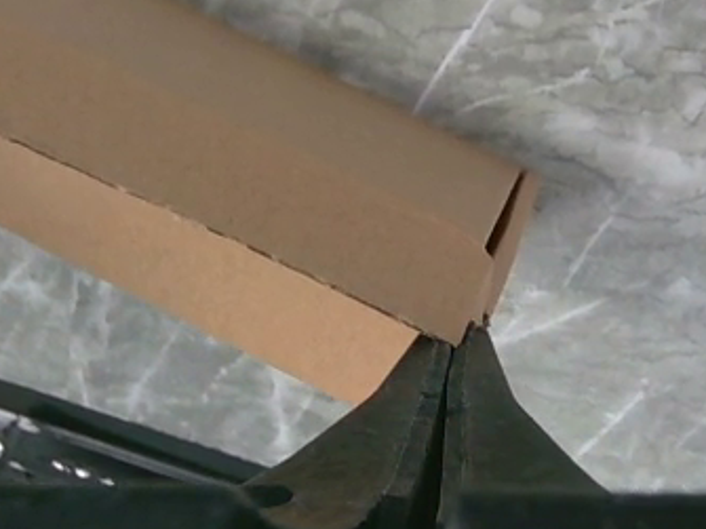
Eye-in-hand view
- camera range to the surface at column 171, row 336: 351 mm.
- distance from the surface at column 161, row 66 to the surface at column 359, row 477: 148 mm.
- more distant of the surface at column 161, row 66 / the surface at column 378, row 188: The surface at column 161, row 66.
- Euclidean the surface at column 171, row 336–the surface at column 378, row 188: 195 mm.
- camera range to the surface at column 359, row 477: 82 mm.
